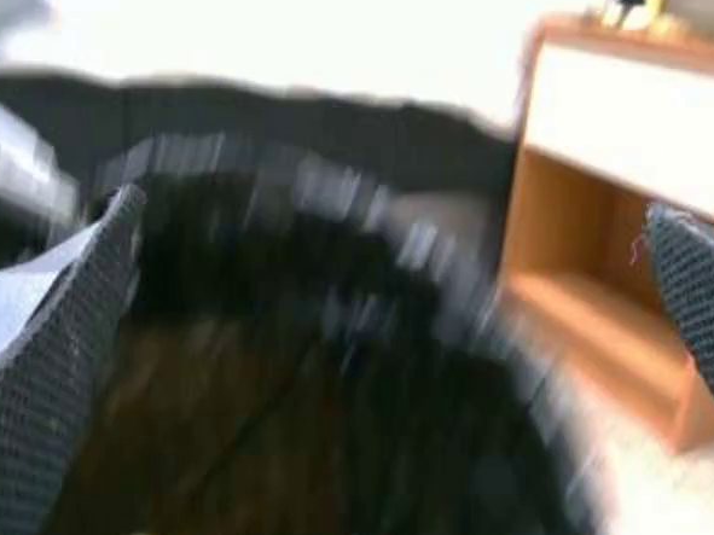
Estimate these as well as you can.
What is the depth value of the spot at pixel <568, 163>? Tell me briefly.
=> Close to 110.9 centimeters.
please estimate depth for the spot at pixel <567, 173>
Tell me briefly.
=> Roughly 111.6 centimeters from the viewpoint.
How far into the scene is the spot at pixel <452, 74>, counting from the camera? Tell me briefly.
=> It's roughly 95.1 centimeters from the lens.
